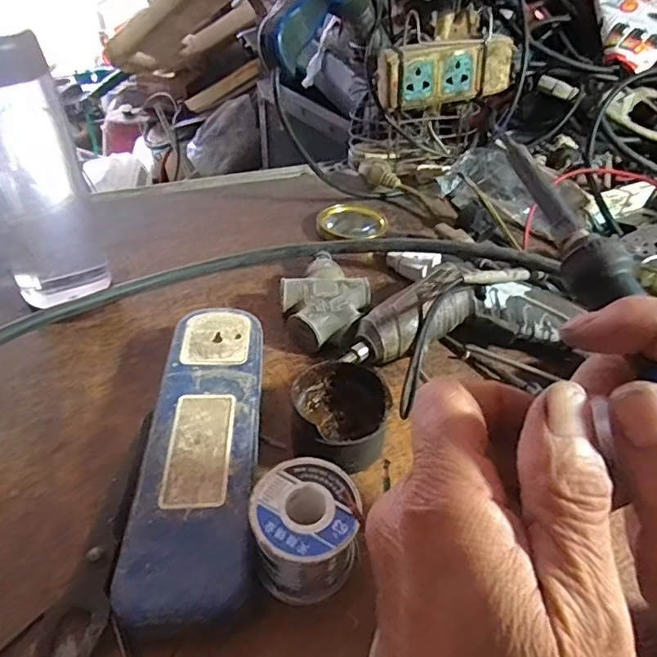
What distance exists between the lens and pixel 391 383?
368 millimetres

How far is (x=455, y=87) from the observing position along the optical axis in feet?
1.72

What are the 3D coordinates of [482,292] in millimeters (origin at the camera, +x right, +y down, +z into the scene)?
(114, -26, 384)

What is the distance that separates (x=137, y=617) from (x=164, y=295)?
261 millimetres

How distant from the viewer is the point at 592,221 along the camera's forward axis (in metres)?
0.50

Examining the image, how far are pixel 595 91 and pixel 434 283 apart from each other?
1.140ft

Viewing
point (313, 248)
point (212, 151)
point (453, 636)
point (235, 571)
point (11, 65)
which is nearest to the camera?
point (453, 636)

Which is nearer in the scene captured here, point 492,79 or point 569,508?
point 569,508

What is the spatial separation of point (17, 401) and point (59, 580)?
0.13 meters

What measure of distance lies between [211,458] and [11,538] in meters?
0.11

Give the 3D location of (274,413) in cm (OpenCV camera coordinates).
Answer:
(-3.5, 5.5, 33.9)

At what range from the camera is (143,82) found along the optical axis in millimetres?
1922

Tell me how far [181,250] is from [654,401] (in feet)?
1.37

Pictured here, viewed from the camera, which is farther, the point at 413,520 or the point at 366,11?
the point at 366,11

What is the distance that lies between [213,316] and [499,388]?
0.23 metres

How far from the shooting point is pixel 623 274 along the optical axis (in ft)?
0.58

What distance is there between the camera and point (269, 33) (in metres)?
0.42

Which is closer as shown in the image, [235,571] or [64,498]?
[235,571]

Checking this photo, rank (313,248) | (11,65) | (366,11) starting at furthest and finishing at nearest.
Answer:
(366,11), (313,248), (11,65)

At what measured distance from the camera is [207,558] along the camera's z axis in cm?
24.1

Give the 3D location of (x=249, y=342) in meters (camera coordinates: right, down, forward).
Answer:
(-0.053, 0.010, 0.347)

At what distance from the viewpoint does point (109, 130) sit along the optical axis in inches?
86.09

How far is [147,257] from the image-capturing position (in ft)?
1.53
